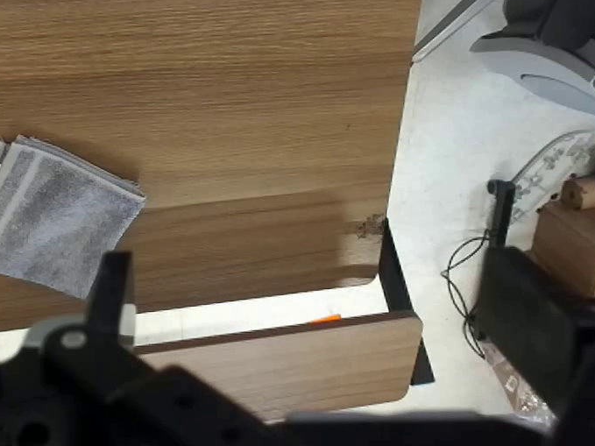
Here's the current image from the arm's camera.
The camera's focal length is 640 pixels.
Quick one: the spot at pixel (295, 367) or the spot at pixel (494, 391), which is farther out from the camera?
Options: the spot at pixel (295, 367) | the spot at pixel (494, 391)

the spot at pixel (494, 391)

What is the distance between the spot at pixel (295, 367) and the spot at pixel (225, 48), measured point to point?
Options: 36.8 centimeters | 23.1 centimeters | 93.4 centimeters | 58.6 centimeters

36.8 centimeters

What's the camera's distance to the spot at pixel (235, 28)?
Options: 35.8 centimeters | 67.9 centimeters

67.9 centimeters

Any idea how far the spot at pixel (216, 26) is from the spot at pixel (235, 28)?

2.1 centimeters

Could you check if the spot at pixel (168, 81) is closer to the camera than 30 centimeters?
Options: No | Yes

No

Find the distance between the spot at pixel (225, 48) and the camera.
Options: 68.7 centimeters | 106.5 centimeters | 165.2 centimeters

68.7 centimeters

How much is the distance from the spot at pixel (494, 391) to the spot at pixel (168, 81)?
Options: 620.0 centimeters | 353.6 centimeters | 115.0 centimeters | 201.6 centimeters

201.6 centimeters

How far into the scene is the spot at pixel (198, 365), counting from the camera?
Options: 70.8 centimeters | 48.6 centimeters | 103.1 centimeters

70.8 centimeters

